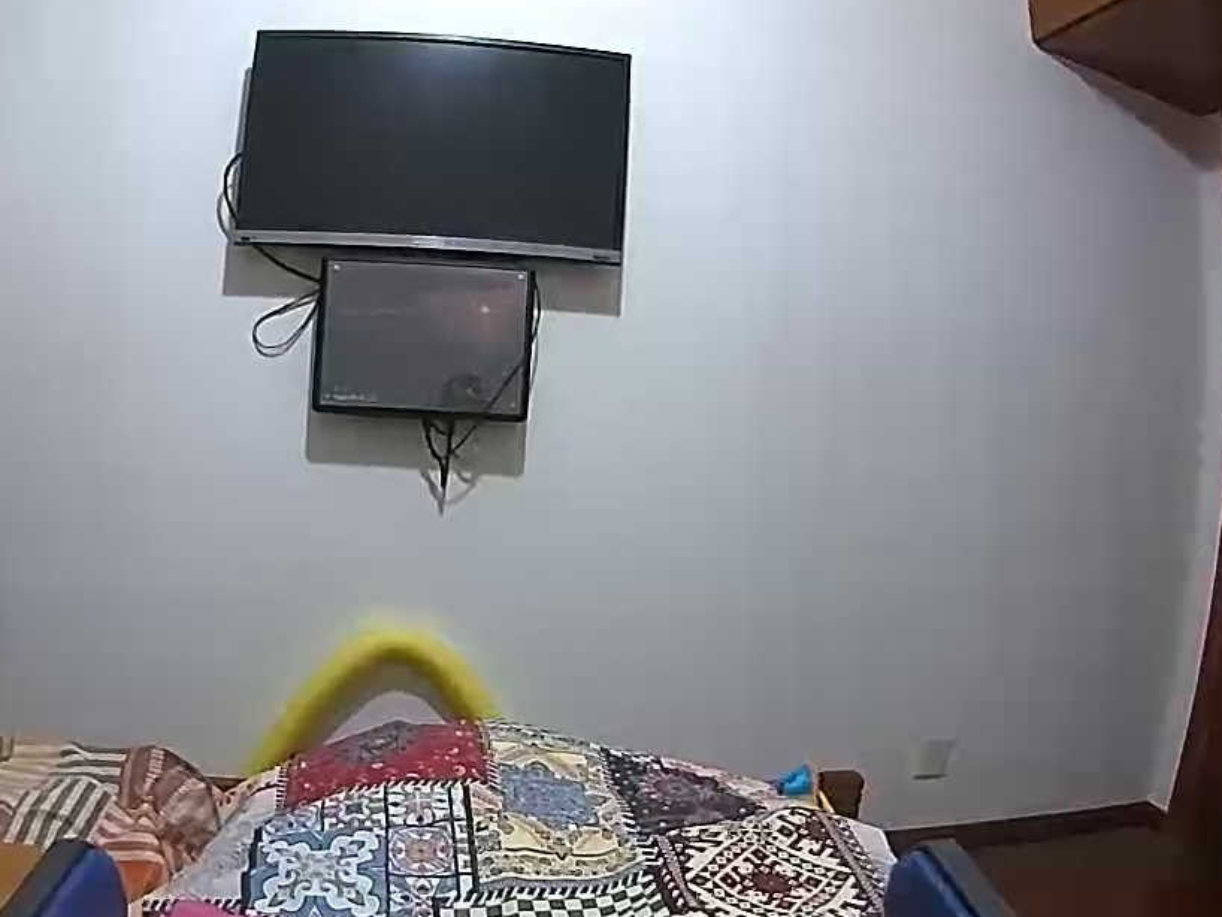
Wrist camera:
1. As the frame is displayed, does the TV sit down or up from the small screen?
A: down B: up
B
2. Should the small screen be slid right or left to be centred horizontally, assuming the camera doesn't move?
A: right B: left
A
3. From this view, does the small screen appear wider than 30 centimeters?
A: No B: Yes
B
